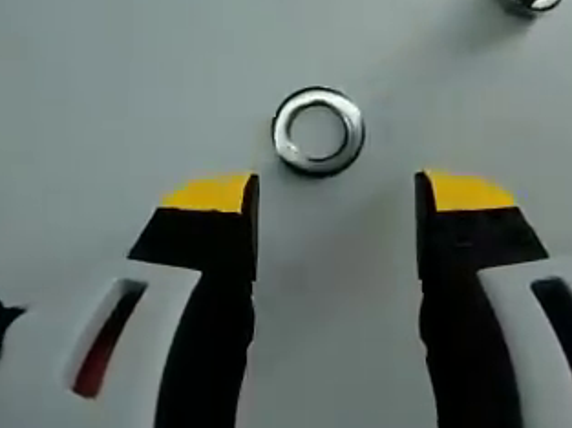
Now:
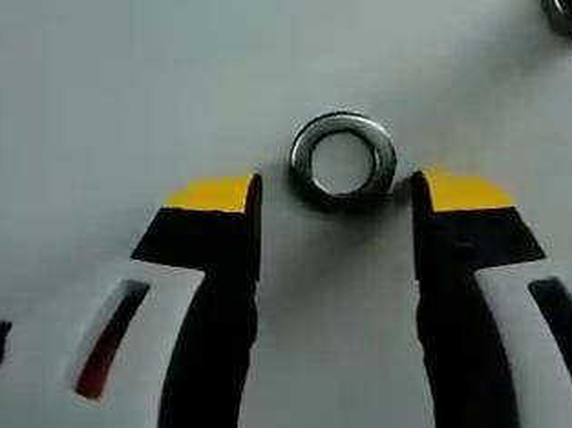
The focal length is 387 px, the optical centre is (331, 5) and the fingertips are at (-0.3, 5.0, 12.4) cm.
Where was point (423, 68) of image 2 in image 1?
[387, 50]
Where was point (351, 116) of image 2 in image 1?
[324, 91]
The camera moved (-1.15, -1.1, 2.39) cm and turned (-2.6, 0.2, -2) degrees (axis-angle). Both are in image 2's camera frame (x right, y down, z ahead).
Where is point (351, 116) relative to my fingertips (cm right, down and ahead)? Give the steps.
In image 1: (324, 91)
Lens distortion: small
Without the rotation = (324, 91) rotated by (2.6, -0.2, 2) degrees = (320, 72)
Parallax in y = 72 - 116 = -44 px
Pixels from centre = 72 - 5 = 67 px
Depth = (focal length * move down - pixels from centre * move ahead) / parallax = (387 * (-1.1) - 67 * 2.39) / (-44) = (-425.7 - 160.13) / (-44) = -585.83 / (-44) = 13.3 cm
Right of the camera = (x - centre x) * depth / focal length = (351 - 331) * 13.3 / 387 = 0.7 cm
Down from the camera = (y - centre y) * depth / focal length = (116 - 5) * 13.3 / 387 = 3.8 cm
From the fingertips = (right, down, depth) - fingertips = (0.7, 3.8, 13.3) - (-0.3, 5.0, 12.4) = (1.0, -1.2, 0.9) cm
Between the fingers? maybe
